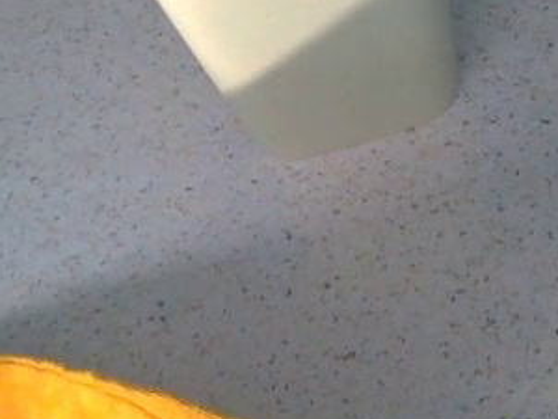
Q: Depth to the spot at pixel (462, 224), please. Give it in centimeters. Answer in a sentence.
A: The spot at pixel (462, 224) has a depth from the camera of 36.1 cm.
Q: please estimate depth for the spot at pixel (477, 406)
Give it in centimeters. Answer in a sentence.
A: The camera sees the spot at pixel (477, 406) at a depth of 31.9 cm.
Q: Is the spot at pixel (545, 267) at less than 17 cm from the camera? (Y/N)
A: N.
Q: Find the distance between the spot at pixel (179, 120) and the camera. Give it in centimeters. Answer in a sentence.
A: Relative to the camera, the spot at pixel (179, 120) sits at a depth of 44.7 cm.
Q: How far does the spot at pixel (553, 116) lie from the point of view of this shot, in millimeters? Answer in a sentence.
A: The z-distance from the camera to the spot at pixel (553, 116) is 372 mm.
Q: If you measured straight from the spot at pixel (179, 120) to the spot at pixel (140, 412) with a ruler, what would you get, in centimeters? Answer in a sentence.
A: A string stretched from the spot at pixel (179, 120) to the spot at pixel (140, 412) would measure 18.8 cm.
